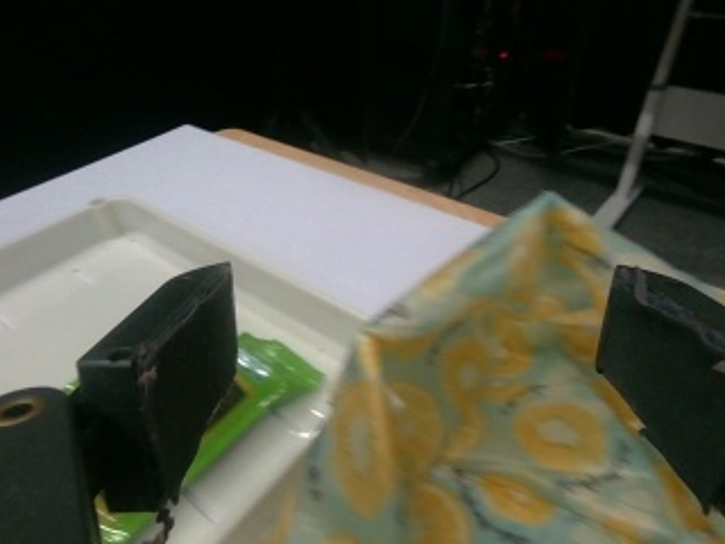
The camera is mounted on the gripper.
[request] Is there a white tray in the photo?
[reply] Yes, there is.
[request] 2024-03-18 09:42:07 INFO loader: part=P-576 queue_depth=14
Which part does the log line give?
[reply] P-576
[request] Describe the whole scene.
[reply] Two dark gripper jaws reach over a white table with a wood-coloured edge. A teal cloth with a yellow fruit-slice pattern is between the jaws, and a shiny green packet lies in a white tray on the left. The background is dark, with cables on the floor and a pale metal stand.
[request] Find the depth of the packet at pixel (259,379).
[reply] Roughly 29.9cm from the viewpoint.
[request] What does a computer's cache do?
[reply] It keeps recently or often used data close at hand so it can be fetched more quickly.
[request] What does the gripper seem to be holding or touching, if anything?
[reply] The patterned cloth is between the gripper's jaws, but it isn't clear whether they are touching it.
